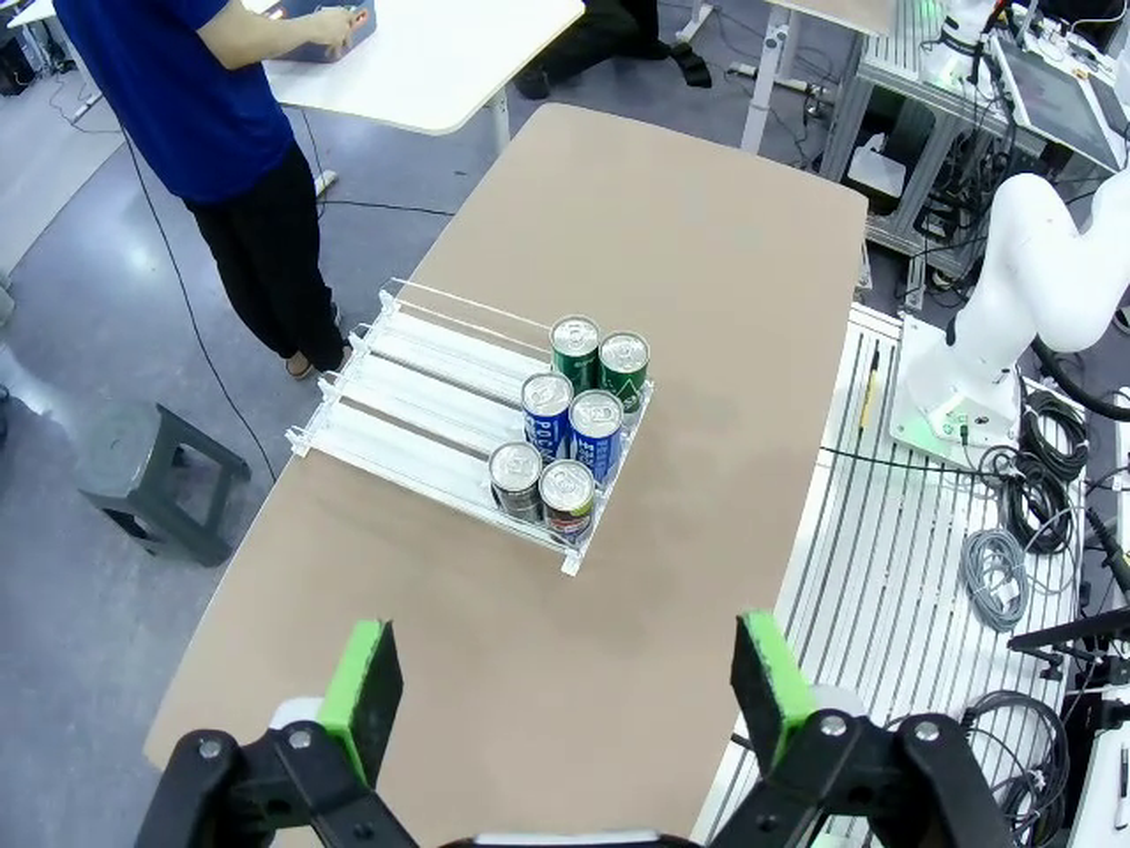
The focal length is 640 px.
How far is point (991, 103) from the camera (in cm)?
134.0
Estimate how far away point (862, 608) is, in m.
0.78
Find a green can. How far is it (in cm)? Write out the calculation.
Pixel: (574, 336)
Endpoints: (553, 355), (597, 355)
Apparent size = 597 - 553 = 44 px
Physical size ~ 4.5 cm
Distance from the camera = focal length * physical size / apparent size = 640 * 4.5 / 44 = 65.5 cm
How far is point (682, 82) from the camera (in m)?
2.54
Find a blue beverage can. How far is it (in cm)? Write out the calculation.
Pixel: (597, 410)
Endpoints: (574, 438), (620, 438)
Apparent size = 620 - 574 = 46 px
Physical size ~ 4.4 cm
Distance from the camera = focal length * physical size / apparent size = 640 * 4.4 / 46 = 61.2 cm
